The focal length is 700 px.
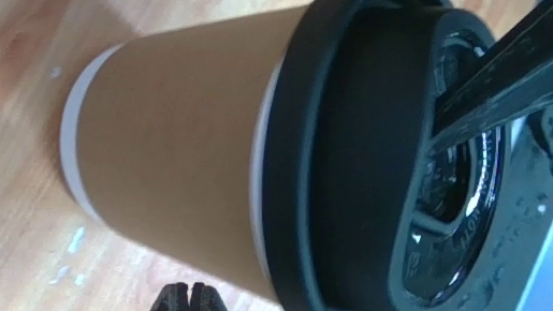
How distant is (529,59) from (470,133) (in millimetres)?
25

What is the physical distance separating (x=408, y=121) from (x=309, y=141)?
0.061 feet

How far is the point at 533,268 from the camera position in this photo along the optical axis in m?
0.53

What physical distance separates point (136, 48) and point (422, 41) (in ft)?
0.29

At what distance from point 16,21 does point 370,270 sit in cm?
12.3

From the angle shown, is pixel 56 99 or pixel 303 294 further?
pixel 56 99

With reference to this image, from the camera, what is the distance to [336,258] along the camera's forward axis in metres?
0.14

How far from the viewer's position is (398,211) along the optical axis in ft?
0.44

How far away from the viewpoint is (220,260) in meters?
0.16

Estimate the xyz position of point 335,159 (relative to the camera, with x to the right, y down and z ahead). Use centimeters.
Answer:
(1.1, 0.1, 13.7)

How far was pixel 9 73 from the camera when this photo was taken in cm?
19.4

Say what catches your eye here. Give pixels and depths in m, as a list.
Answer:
- cup (182, 164): 0.159 m

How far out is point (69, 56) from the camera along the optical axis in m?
0.21

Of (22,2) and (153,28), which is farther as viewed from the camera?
(153,28)

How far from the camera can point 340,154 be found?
0.14 metres

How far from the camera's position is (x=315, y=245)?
14.2 centimetres

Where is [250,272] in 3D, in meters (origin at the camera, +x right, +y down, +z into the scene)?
(-0.006, 0.026, 0.151)
